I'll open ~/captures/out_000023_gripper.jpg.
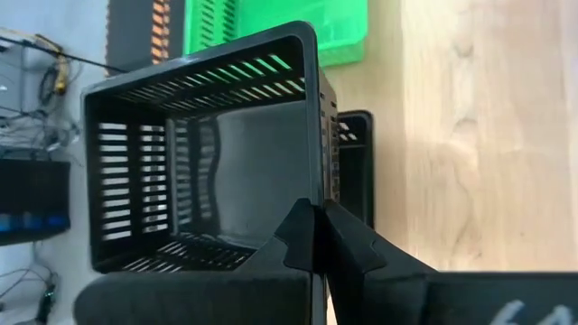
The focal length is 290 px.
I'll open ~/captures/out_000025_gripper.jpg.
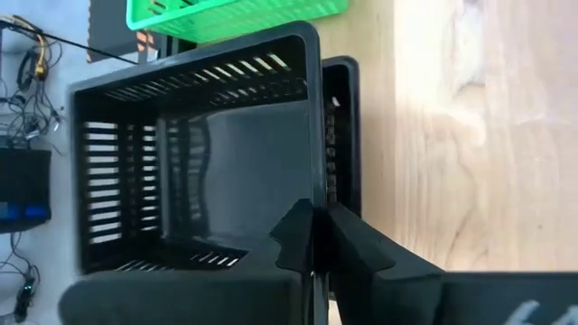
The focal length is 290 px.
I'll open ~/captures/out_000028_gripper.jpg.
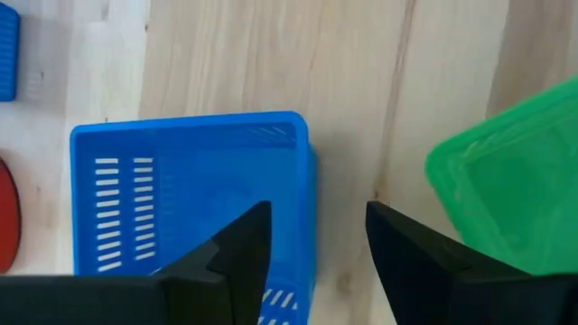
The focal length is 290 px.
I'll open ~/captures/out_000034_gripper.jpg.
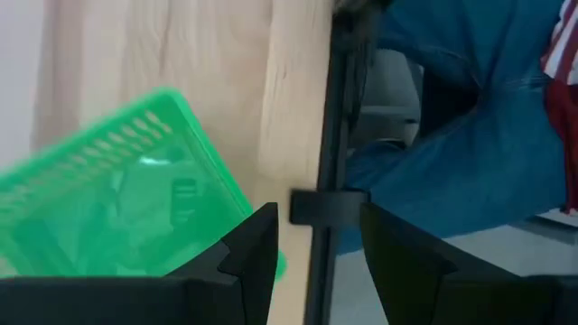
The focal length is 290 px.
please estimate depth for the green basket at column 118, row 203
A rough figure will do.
19 centimetres.
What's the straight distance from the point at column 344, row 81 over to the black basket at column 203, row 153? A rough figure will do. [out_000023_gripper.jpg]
12 centimetres.
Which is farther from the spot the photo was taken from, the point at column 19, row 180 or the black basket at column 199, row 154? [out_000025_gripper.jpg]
The point at column 19, row 180.
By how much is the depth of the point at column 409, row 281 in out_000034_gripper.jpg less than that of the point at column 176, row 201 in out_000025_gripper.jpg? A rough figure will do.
13 centimetres.
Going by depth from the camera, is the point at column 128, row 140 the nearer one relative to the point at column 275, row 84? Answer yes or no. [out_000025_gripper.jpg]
No.
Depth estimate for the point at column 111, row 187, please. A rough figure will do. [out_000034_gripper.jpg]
19 centimetres.
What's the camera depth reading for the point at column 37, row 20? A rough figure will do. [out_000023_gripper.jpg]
213 centimetres.
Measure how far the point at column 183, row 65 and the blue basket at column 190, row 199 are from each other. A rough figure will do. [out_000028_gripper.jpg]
10 centimetres.
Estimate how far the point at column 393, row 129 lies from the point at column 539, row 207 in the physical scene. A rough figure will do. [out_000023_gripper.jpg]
10 centimetres.
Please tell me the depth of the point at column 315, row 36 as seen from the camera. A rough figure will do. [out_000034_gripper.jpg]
21 centimetres.
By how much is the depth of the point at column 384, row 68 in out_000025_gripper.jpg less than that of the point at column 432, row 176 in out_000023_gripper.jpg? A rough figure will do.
3 centimetres.
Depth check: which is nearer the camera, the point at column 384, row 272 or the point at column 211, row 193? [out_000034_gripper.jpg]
The point at column 384, row 272.
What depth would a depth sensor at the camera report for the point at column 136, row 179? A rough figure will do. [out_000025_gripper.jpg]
19 centimetres.
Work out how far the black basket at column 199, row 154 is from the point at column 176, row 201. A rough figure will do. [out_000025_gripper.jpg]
4 centimetres.
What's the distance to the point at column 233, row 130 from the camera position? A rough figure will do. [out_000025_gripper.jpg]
18 centimetres.
